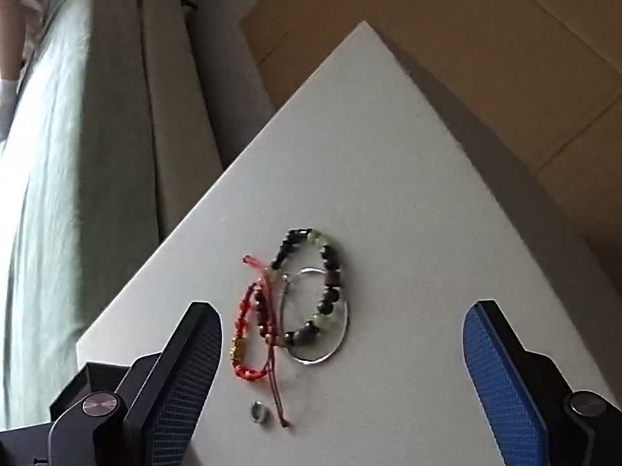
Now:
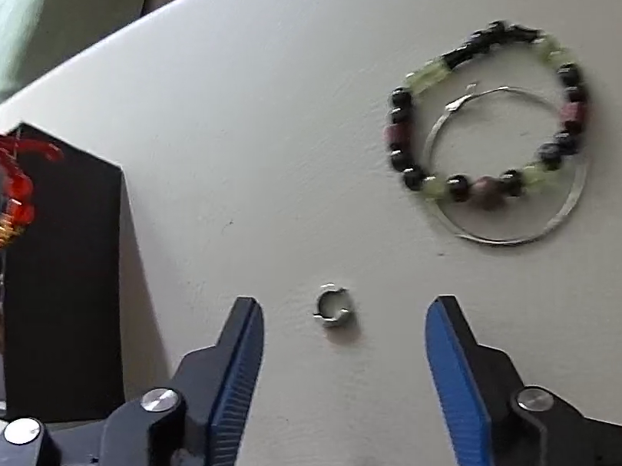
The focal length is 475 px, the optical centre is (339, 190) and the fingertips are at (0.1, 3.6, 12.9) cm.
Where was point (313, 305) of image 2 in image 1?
[251, 416]
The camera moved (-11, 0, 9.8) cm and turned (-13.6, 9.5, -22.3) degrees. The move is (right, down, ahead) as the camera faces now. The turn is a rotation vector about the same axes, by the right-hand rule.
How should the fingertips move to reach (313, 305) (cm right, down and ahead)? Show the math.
In image 1: (251, 416)
Lens distortion: too large to triangulate
Depth ≈ 14.6 cm
Right of the camera = (x - centre x) × depth / focal length = (313 - 339) × 14.6 / 475 = -0.8 cm
Down from the camera = (y - centre y) × depth / focal length = (305 - 190) × 14.6 / 475 = 3.5 cm
From the fingertips = (right, down, depth) - fingertips = (-0.8, 3.5, 14.6) - (0.1, 3.6, 12.9) = (-0.9, -0.1, 1.7) cm
Would the fingertips close on that exact spot? no
